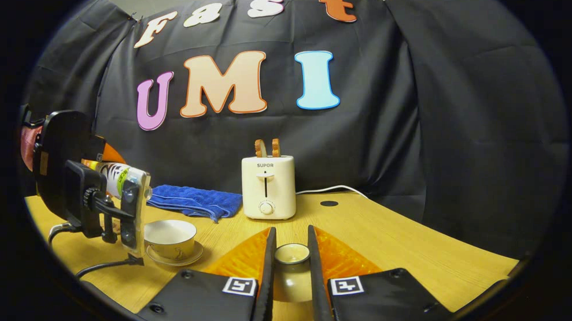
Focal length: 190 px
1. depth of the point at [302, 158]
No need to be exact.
Roughly 785 mm
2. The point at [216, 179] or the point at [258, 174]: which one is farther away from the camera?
The point at [216, 179]
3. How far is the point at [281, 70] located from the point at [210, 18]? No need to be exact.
Roughly 645 mm
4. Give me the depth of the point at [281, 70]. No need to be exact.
Roughly 777 mm
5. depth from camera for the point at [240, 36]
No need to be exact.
Roughly 737 mm
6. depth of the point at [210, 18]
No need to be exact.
Roughly 715 mm
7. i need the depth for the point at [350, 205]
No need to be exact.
Roughly 569 mm
